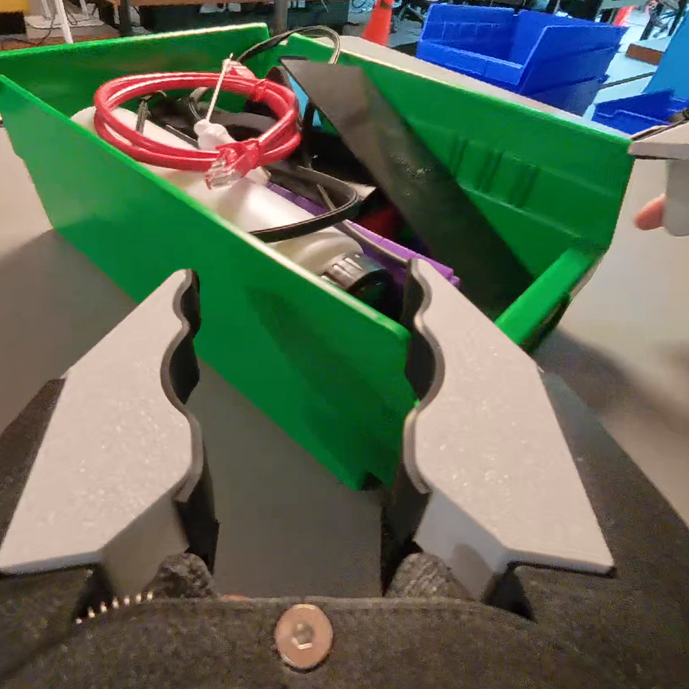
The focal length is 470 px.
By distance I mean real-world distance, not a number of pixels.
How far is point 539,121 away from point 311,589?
256 millimetres

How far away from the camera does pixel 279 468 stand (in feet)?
0.661

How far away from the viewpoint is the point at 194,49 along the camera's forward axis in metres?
0.300

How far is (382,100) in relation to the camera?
0.970 feet

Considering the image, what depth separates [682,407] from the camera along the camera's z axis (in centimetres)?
26.6

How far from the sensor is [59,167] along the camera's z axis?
0.217 m

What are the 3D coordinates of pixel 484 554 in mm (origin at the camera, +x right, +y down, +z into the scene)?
(18, 28, 66)

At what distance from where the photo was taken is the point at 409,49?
96.80 inches

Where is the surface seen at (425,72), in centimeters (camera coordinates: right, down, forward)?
(11.3, -40.4, 68.2)

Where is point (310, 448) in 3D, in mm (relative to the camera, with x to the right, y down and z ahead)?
(-17, 44, 205)

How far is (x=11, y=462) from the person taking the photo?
0.071 meters

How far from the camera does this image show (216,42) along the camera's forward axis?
31.1 centimetres

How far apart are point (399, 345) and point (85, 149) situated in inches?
6.32

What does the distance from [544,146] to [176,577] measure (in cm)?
28.2

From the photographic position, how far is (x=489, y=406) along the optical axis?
0.285 ft
